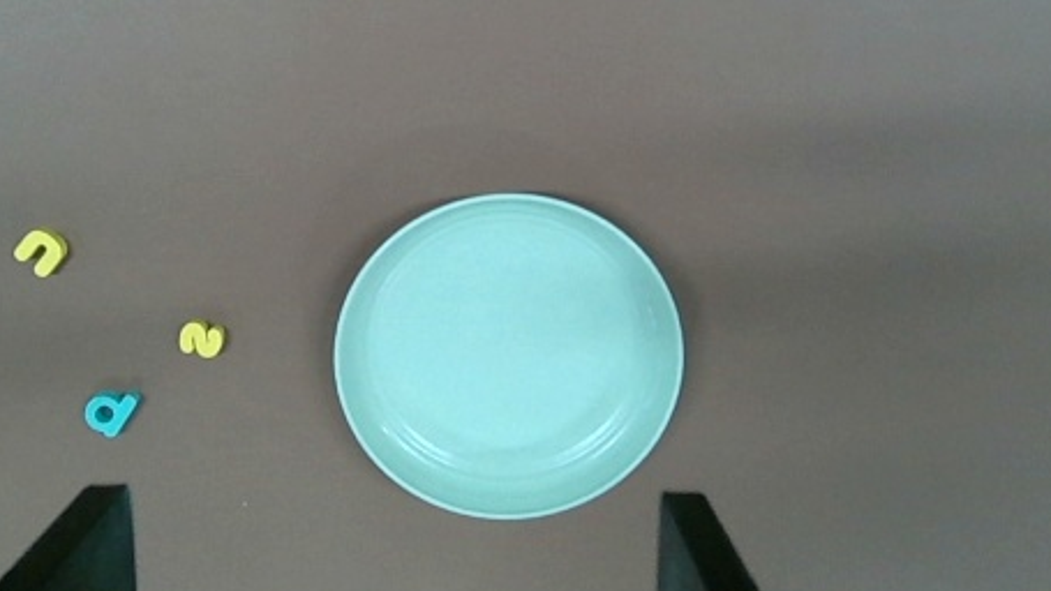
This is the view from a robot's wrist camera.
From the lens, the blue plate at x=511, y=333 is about 0.52 metres away.
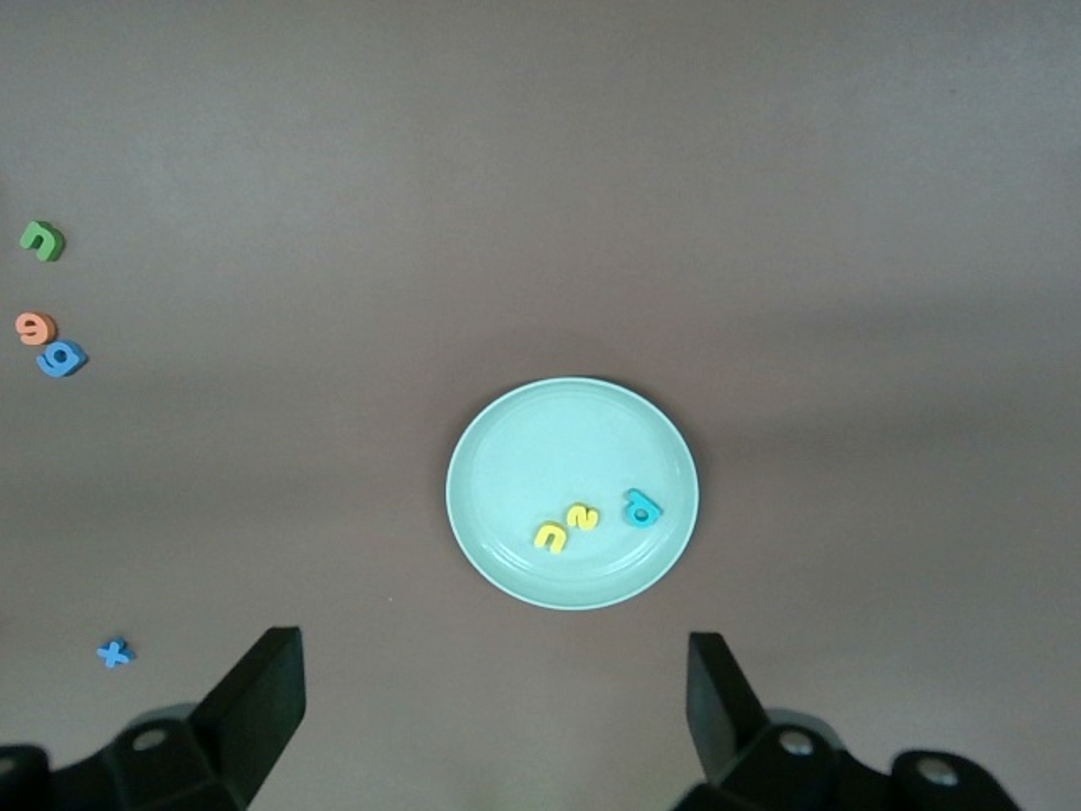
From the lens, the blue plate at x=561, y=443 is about 0.52 metres away.
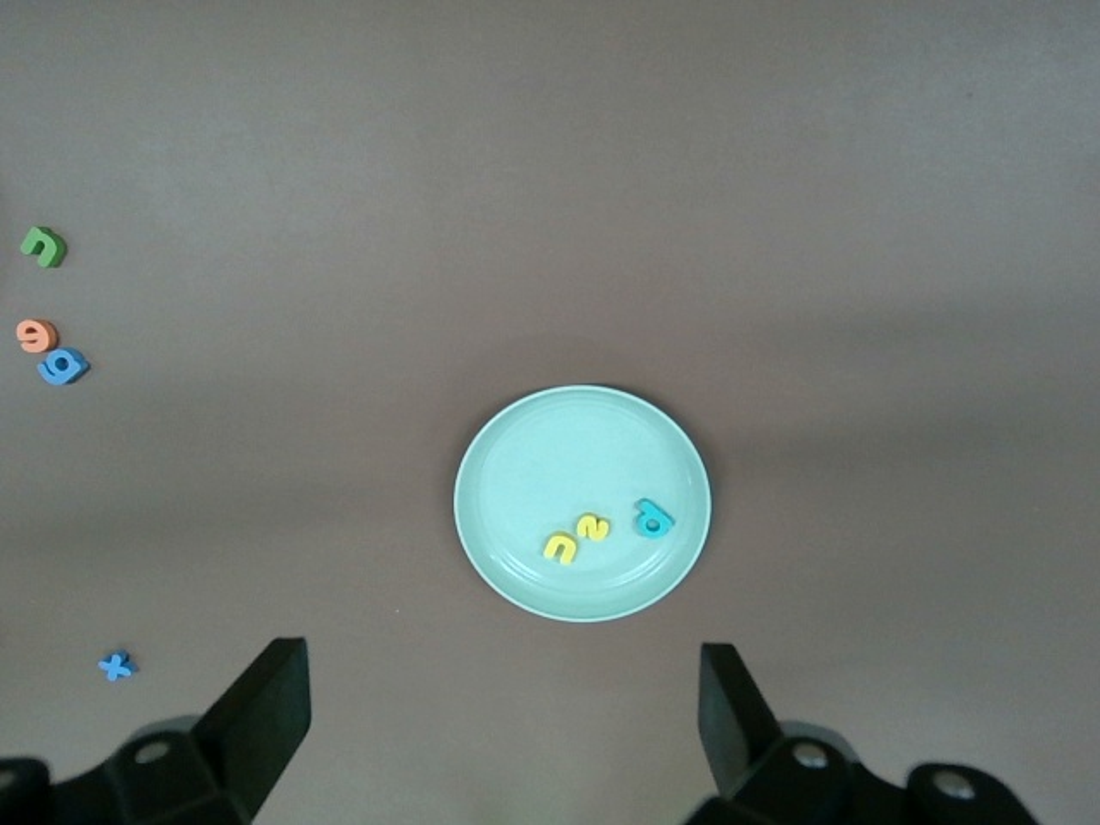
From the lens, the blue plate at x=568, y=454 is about 0.52 metres away.
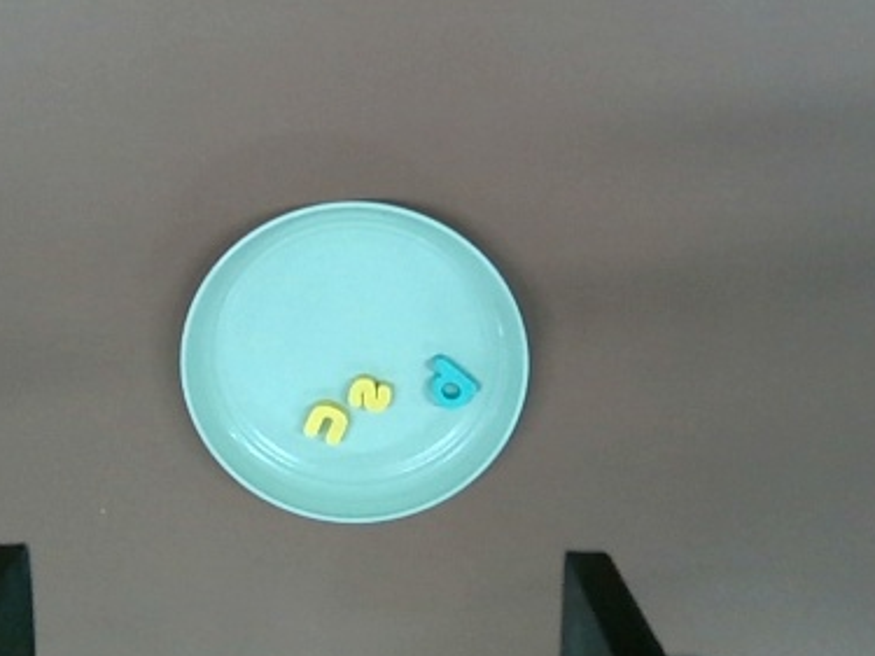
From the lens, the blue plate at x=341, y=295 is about 0.52 metres away.
